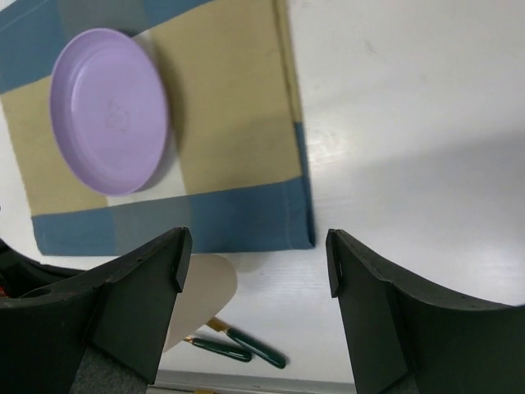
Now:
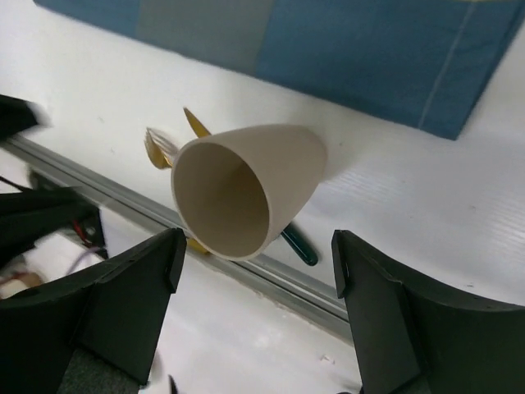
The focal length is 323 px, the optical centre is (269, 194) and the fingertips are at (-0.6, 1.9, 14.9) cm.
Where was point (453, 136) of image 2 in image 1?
[312, 246]
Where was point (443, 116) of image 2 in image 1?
[298, 239]
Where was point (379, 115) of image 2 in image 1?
[268, 250]
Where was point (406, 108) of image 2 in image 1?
[279, 242]
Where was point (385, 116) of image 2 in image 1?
[272, 249]
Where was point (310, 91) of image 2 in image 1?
[228, 251]
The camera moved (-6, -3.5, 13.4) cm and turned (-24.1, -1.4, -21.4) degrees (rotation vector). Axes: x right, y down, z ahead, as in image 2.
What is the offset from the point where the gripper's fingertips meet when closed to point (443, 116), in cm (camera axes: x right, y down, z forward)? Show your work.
Match in image 1: (298, 239)
Lens distortion: small
With the camera's turn undone = (298, 239) rotated by (24.1, 1.4, 21.4) degrees = (314, 113)
Parallax in x = 314 − 443 = -129 px
Pixels from centre = 314 − 269 = 45 px
Depth = (focal length × move right − pixels from centre × move ahead) ÷ parallax = (323 × (-6) − 45 × 13.4) ÷ (-129) = (-1938 − 603) ÷ (-129) = -2541 ÷ (-129) = 19.7 cm
Right of the camera = (x − centre x) × depth ÷ focal length = (443 − 269) × 19.7 ÷ 323 = 10.6 cm
Down from the camera = (y − centre y) × depth ÷ focal length = (116 − 194) × 19.7 ÷ 323 = -4.8 cm
From the fingertips = (right, down, depth) − fingertips = (10.6, -4.8, 19.7) − (-0.6, 1.9, 14.9) = (11.2, -6.7, 4.8) cm
Between the fingers? no
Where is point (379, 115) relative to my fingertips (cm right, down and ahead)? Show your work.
Match in image 1: (268, 250)
Lens distortion: small
With the camera's turn undone = (268, 250) rotated by (24.1, 1.4, 21.4) degrees = (281, 112)
Parallax in x = 281 − 379 = -98 px
Pixels from centre = 281 − 269 = 12 px
Depth = (focal length × move right − pixels from centre × move ahead) ÷ parallax = (323 × (-6) − 12 × 13.4) ÷ (-98) = (-1938 − 160.8) ÷ (-98) = -2098.8 ÷ (-98) = 21.4 cm
Right of the camera = (x − centre x) × depth ÷ focal length = (379 − 269) × 21.4 ÷ 323 = 7.3 cm
Down from the camera = (y − centre y) × depth ÷ focal length = (115 − 194) × 21.4 ÷ 323 = -5.2 cm
From the fingertips = (right, down, depth) − fingertips = (7.3, -5.2, 21.4) − (-0.6, 1.9, 14.9) = (7.9, -7.1, 6.5) cm
Between the fingers? no
